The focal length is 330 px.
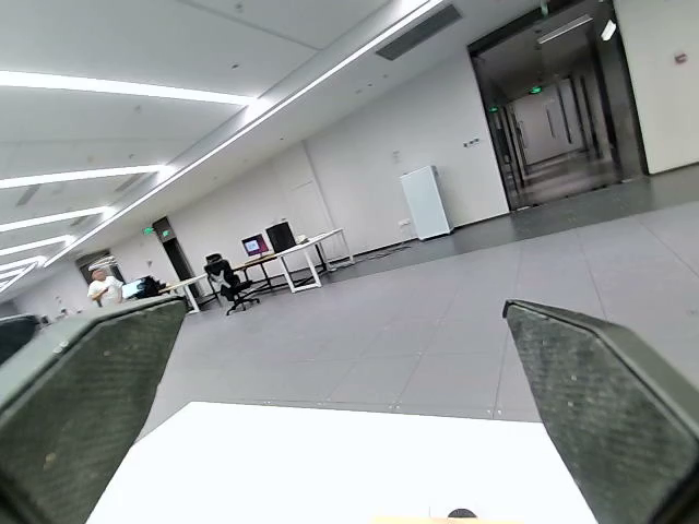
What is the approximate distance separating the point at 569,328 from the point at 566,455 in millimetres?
30

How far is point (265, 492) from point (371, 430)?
15.2 cm

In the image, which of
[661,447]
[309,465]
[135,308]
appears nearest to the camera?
[661,447]

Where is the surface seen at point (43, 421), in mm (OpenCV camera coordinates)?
(-44, 20, 47)

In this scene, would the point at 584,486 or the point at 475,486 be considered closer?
the point at 584,486

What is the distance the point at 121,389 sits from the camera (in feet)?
0.22

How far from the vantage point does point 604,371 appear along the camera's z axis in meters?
0.06

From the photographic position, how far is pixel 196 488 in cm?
46.7

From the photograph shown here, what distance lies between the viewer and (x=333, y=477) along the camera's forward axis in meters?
0.40

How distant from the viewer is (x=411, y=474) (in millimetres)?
363

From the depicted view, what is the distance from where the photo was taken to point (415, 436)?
0.41 meters

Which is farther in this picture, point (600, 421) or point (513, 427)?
point (513, 427)

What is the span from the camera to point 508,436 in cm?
36.4

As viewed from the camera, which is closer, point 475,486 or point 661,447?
point 661,447

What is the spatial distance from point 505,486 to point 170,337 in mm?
347

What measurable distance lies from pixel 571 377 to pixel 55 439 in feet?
0.31

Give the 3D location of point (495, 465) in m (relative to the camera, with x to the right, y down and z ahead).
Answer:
(0.149, 0.185, 0.337)

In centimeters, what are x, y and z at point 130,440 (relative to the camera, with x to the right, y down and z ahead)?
(-4.6, 3.3, 7.0)

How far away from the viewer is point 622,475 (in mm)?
59

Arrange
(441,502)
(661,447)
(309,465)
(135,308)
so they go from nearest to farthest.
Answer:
1. (661,447)
2. (135,308)
3. (441,502)
4. (309,465)

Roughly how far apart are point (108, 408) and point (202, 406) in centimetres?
73.9

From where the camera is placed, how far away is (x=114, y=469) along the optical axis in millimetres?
65

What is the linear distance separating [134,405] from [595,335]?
0.09 meters
